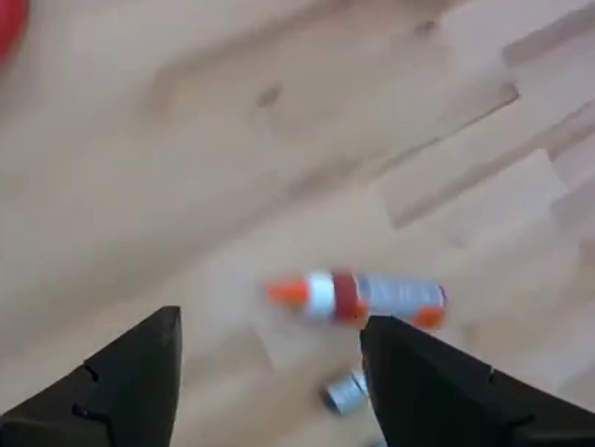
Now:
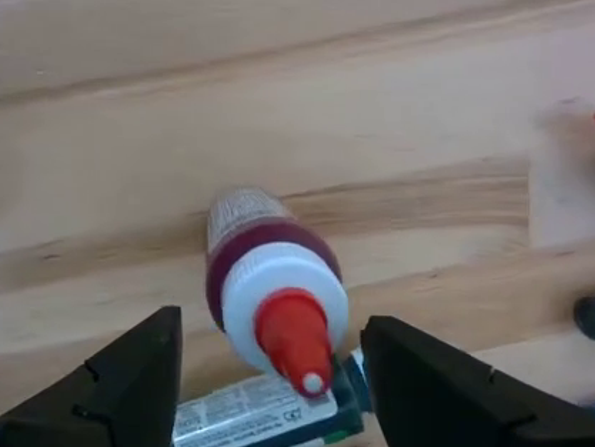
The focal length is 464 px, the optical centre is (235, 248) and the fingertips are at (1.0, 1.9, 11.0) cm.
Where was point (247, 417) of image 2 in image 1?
out of view
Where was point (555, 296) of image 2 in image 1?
[306, 390]
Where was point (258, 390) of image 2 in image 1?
out of view
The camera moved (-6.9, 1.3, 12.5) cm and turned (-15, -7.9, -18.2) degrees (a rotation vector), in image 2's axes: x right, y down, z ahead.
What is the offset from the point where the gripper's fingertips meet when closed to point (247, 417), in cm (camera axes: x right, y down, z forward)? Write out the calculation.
Match in image 1: out of view, so can't triangulate
Depth by eye ~ 17.4 cm
Right of the camera = (x - centre x) * depth / focal length = (247 - 235) * 17.4 / 464 = 0.4 cm
Down from the camera = (y - centre y) * depth / focal length = (417 - 248) * 17.4 / 464 = 6.3 cm
From the fingertips = (right, down, depth) - fingertips = (0.4, 6.3, 17.4) - (1.0, 1.9, 11.0) = (-0.6, 4.4, 6.4) cm
Would the fingertips close on that exact spot? no
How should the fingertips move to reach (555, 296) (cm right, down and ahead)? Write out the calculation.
Match in image 1: (306, 390)
Lens distortion: small
With the camera's turn undone = (306, 390) rotated by (15, 7.9, 18.2) degrees = (339, 292)
Disparity in x = 339 - 555 = -216 px
Pixels from centre = 339 - 235 = 104 px
Depth = (focal length * move right - pixels from centre * move ahead) / disparity = (464 * (-6.9) - 104 * 12.5) / (-216) = (-3201.6 - 1300) / (-216) = -4501.6 / (-216) = 20.8 cm
Right of the camera ~ 14.6 cm
Down from the camera ~ 2.2 cm
From the fingertips = (right, down, depth) - fingertips = (14.6, 2.2, 20.8) - (1.0, 1.9, 11.0) = (13.6, 0.3, 9.8) cm
Would the fingertips close on that exact spot? no
